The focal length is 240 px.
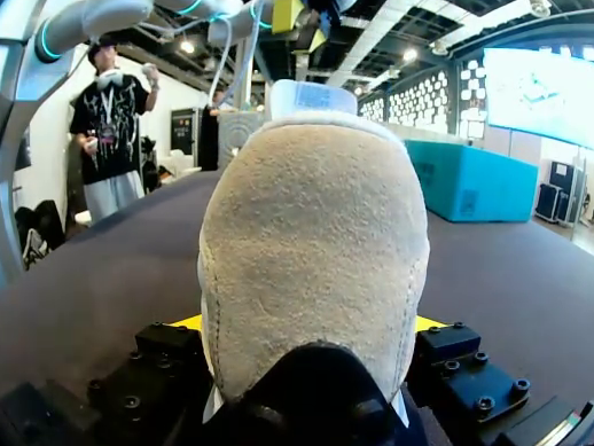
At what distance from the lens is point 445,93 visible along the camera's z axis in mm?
4878

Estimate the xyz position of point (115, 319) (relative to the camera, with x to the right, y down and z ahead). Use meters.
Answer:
(-0.141, 0.073, 0.136)

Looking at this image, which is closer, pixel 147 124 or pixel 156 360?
pixel 156 360

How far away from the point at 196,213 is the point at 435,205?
0.441 metres

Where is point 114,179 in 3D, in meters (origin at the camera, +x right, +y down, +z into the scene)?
(-1.081, -0.254, 1.107)

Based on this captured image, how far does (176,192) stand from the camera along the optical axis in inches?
21.51

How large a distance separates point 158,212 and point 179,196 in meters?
0.123

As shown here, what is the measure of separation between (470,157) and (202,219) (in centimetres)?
46.4

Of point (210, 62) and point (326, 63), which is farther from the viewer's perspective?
point (326, 63)

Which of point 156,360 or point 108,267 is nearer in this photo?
point 156,360

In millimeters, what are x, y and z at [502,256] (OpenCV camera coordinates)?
(280, 46, 239)

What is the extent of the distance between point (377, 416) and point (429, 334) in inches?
1.68

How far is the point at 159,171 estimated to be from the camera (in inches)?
141.18

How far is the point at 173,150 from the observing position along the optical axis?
4.025 m

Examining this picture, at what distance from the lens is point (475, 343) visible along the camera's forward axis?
2.39 inches

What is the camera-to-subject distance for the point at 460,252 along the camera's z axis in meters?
0.257

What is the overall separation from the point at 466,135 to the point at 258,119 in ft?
16.719

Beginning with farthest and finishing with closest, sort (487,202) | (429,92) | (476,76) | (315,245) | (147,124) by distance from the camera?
(429,92) → (476,76) → (147,124) → (487,202) → (315,245)

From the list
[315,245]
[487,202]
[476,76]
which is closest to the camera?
[315,245]

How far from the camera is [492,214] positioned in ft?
1.222

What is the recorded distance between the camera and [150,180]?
2.789 m

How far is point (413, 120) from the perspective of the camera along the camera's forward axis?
5.926 m

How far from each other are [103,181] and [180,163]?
3137mm
